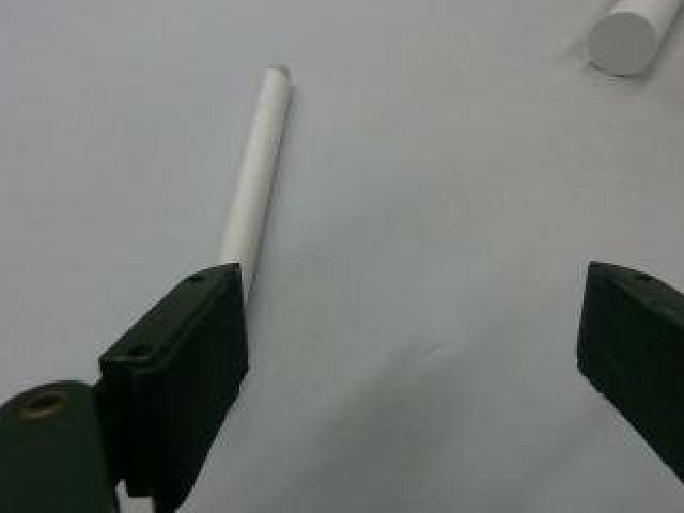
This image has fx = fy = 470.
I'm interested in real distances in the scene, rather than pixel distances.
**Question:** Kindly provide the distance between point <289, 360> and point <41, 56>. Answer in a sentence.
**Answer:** Point <289, 360> and point <41, 56> are 227mm apart.

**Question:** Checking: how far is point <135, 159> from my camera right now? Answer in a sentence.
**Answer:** The range from the camera to point <135, 159> is 207mm.

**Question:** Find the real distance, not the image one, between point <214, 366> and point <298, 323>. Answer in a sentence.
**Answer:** The real-world distance between point <214, 366> and point <298, 323> is approximately 71mm.

